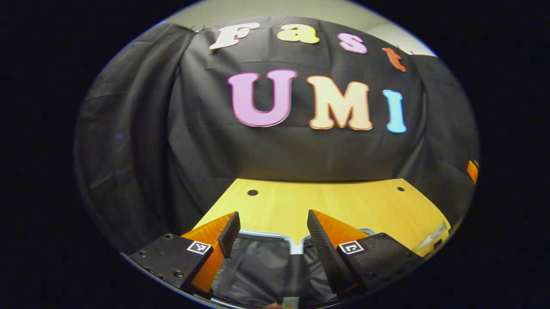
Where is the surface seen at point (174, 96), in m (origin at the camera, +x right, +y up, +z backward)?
(-0.586, 0.405, -0.568)

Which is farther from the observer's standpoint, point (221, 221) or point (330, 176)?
point (330, 176)

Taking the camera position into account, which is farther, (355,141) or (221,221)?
(355,141)

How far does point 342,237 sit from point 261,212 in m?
0.440

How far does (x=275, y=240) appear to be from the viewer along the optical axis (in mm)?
292

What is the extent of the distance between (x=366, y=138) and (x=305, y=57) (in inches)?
21.31

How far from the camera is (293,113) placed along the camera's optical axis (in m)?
0.582

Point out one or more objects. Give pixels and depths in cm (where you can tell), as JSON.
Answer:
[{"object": "suitcase", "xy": [262, 266]}, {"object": "wooden table", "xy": [343, 206], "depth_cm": 48.0}]

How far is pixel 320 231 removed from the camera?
0.095 m

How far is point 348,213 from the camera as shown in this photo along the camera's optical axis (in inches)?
17.10

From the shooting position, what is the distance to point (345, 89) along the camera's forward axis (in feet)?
1.656

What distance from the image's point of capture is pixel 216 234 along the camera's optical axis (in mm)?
87

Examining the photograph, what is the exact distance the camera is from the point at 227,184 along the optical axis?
2.504 ft

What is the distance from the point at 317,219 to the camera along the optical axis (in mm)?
118

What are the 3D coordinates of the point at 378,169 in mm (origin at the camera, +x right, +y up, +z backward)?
(591, -78, -615)

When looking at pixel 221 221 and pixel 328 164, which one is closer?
pixel 221 221

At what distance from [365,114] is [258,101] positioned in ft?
1.694

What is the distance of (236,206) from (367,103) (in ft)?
2.607
